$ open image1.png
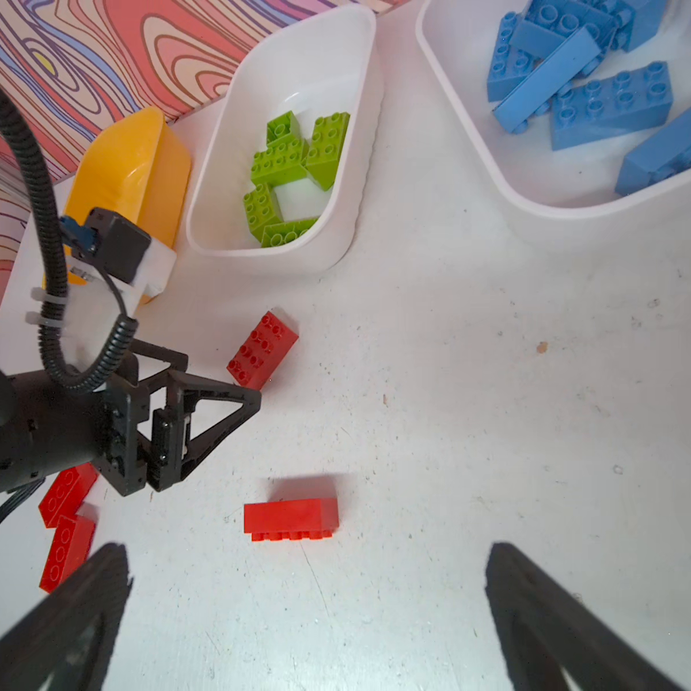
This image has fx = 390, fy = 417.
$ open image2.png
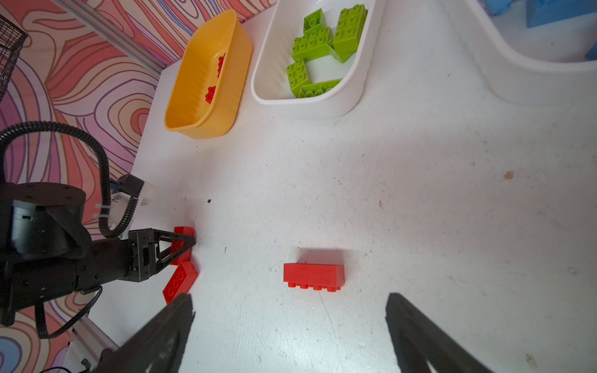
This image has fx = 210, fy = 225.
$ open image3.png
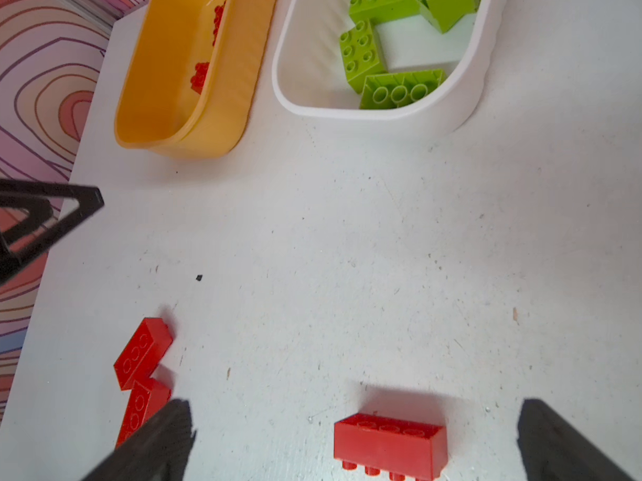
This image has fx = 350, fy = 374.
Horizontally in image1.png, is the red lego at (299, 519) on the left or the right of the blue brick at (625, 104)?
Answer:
left
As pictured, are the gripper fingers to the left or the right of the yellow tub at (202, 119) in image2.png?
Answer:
right
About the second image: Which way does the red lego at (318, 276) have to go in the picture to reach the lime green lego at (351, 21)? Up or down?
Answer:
up
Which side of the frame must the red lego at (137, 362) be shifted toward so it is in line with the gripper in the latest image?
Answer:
right
